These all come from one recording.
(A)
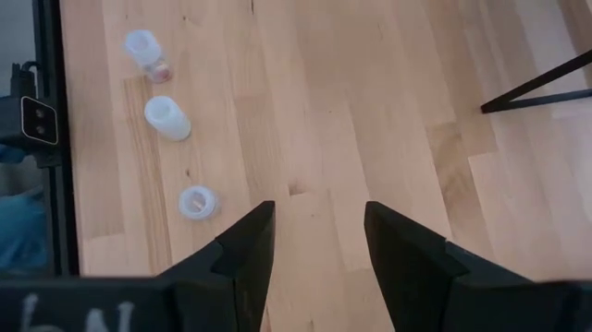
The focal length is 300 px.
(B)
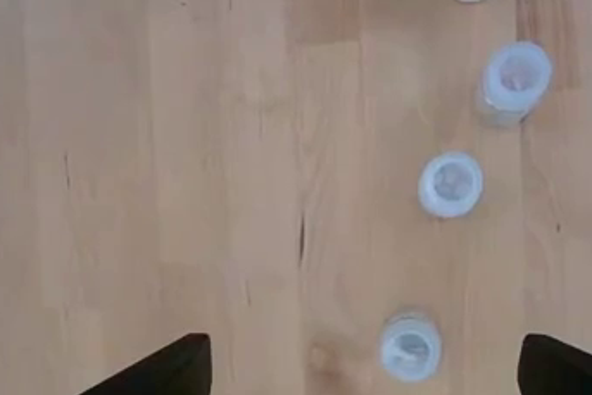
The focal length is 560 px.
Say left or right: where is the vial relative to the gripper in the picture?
right
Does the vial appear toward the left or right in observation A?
left
